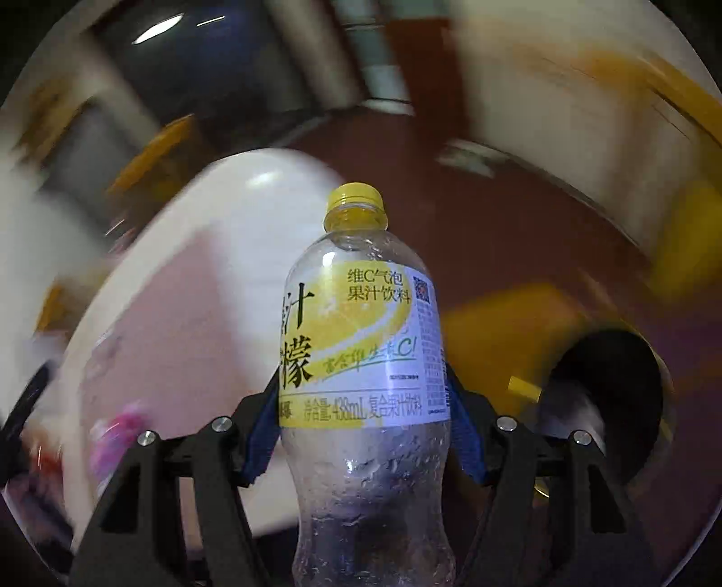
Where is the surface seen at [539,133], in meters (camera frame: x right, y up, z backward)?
(0.919, 0.860, -1.042)

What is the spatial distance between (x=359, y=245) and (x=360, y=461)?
0.258 ft

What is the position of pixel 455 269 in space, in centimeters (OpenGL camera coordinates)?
(39.3, 12.3, -114.5)

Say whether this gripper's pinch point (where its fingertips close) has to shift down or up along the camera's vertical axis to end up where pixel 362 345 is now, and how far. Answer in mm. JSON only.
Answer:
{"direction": "up", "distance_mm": 21}

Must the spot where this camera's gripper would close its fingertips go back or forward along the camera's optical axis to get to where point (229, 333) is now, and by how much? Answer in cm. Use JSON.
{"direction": "forward", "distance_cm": 16.4}

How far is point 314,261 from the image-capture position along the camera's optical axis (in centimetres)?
10.9

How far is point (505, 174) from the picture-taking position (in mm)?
1323

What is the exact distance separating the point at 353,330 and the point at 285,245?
0.905 ft

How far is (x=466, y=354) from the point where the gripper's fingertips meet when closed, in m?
0.490

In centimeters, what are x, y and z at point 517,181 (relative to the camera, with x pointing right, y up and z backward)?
(85.1, 64.7, -127.4)

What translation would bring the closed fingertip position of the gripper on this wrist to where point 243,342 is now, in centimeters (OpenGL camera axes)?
(-13.4, -1.2, -15.0)

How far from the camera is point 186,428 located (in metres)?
0.246

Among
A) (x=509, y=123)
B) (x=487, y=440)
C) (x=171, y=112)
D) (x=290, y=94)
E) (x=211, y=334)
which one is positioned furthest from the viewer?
(x=290, y=94)

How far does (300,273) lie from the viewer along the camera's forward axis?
0.356 feet

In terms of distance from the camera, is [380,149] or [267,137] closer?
[380,149]

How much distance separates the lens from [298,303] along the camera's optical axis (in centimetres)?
10.2

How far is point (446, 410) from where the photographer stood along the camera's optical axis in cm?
8.9

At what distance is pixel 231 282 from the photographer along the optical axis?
1.109 ft

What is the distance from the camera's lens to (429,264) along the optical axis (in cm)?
119.8

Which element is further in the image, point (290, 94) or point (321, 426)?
point (290, 94)

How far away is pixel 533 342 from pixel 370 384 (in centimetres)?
57.9

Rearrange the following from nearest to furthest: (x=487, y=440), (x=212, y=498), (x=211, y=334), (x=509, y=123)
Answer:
(x=212, y=498) < (x=487, y=440) < (x=211, y=334) < (x=509, y=123)

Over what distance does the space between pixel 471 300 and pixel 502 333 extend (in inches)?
20.26

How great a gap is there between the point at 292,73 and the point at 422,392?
3120mm

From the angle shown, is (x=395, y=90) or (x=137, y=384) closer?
(x=137, y=384)

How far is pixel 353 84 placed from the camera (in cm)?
222.3

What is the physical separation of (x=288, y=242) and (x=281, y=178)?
0.181m
